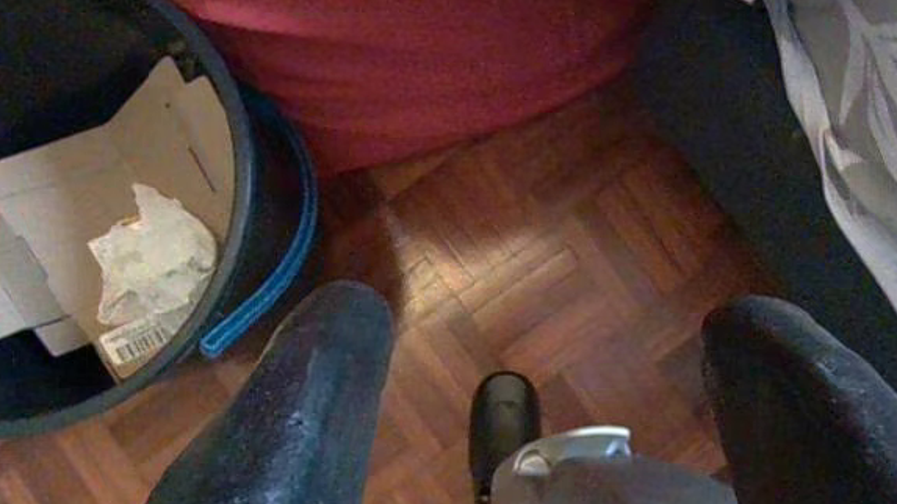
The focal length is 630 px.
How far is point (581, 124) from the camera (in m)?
0.66
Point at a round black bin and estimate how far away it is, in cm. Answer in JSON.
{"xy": [83, 33], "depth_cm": 45.4}
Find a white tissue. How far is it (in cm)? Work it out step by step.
Pixel: (157, 257)
Opposite edges: (104, 322), (190, 213)
Span in pixels = √((190 − 104)² + (322 − 213)²) = 139 px
Actual span ≈ 10.7 cm
Distance = focal length × actual span / span in pixels = 630 × 10.7 / 139 = 48.5 cm
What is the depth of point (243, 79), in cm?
45.6
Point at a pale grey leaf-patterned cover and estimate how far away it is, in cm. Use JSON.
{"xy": [886, 10], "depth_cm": 32.6}
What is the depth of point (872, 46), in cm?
34.3
